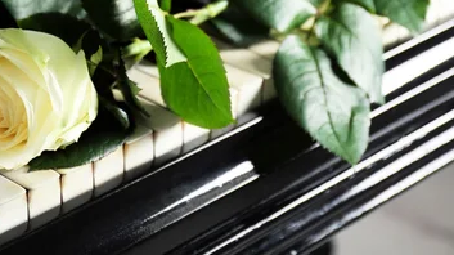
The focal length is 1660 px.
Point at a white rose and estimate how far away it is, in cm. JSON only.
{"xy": [16, 94], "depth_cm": 78.1}
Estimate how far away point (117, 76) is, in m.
0.850
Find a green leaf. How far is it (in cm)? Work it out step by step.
Position in the image: (322, 99)
Endpoints: (281, 45), (363, 153)
Span in the image = √((363 - 281)² + (153 - 45)²) = 136 px
True span ≈ 7.2 cm
Distance from the camera = focal length · true span / span in the image = 1660 · 7.2 / 136 = 87.9 cm
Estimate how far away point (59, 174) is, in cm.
80.1
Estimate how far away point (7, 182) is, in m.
0.796
